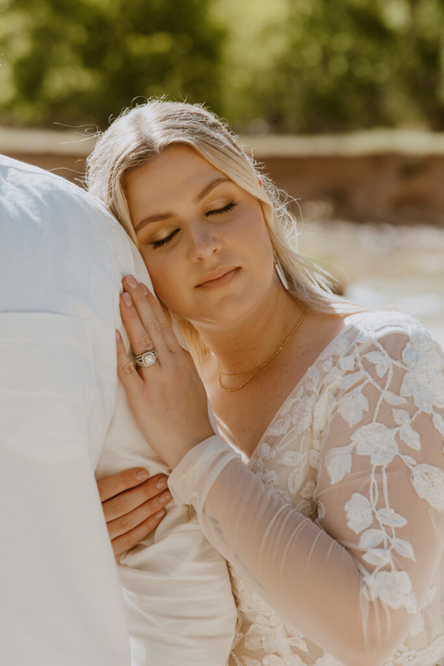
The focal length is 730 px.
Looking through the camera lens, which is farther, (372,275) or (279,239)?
(372,275)

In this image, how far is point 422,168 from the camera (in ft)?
64.7

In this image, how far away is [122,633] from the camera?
1.26 m

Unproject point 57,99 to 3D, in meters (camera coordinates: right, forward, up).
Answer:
(-5.21, 23.08, 7.39)

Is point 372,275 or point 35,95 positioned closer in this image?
point 372,275

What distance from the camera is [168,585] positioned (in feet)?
4.93

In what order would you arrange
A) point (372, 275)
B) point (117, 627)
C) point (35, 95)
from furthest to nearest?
point (35, 95) > point (372, 275) > point (117, 627)

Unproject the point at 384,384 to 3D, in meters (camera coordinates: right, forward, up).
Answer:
(0.34, 1.54, -0.11)

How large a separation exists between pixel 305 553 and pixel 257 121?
2904 centimetres

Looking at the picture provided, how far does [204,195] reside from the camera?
74.9 inches

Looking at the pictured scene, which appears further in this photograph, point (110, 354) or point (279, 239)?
point (279, 239)

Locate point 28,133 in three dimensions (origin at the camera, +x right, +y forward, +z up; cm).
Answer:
(-563, 2116, 581)

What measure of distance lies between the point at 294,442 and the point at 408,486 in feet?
1.22

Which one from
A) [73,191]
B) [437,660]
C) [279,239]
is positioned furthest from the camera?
[279,239]

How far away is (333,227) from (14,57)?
10.9 metres

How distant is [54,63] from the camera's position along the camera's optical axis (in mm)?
22328

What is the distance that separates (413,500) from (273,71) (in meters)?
27.2

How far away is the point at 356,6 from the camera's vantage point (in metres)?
25.3

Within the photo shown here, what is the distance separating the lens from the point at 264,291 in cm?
203

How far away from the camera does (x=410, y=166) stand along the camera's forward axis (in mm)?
19812

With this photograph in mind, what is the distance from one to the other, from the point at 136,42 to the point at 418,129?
36.6 ft

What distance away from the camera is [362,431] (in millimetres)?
1477

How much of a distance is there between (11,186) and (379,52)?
26.5m
